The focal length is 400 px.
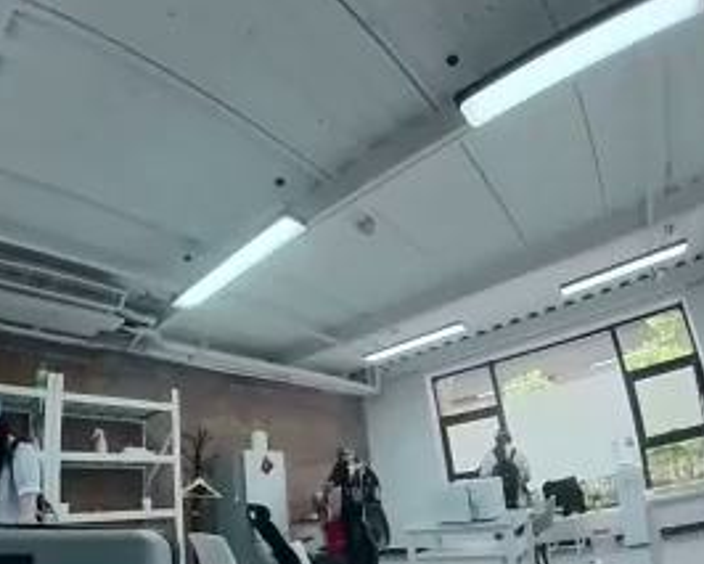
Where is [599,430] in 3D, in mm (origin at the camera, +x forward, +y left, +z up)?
(4532, -3144, -1657)

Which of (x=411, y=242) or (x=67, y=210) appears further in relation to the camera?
(x=411, y=242)

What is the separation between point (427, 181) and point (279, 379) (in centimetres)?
319.1

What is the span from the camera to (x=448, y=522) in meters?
2.451

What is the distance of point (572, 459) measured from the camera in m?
4.559

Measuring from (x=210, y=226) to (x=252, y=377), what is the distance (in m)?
2.467

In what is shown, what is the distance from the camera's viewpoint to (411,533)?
8.054 ft

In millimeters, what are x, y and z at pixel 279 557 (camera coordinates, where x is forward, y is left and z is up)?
(2709, 526, -2220)

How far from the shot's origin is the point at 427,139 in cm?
218.0

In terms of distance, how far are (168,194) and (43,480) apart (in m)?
2.027

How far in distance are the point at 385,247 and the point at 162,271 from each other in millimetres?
1833

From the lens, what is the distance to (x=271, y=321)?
13.721 feet

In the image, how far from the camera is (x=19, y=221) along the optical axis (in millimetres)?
2153

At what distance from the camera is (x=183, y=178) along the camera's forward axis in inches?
90.71

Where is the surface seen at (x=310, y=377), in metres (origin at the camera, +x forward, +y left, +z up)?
(4.923, 0.499, -1.184)

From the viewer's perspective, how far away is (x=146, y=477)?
114.48 inches

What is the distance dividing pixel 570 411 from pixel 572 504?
1.160 metres

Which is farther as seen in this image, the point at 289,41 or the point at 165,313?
the point at 165,313

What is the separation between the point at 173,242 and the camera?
9.169 feet

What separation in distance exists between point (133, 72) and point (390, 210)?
6.151 feet

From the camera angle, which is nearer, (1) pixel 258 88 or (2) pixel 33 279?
(1) pixel 258 88

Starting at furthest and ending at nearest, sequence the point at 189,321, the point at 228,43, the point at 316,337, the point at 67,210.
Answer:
the point at 316,337, the point at 189,321, the point at 67,210, the point at 228,43

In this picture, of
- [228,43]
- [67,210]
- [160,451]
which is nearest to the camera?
[228,43]
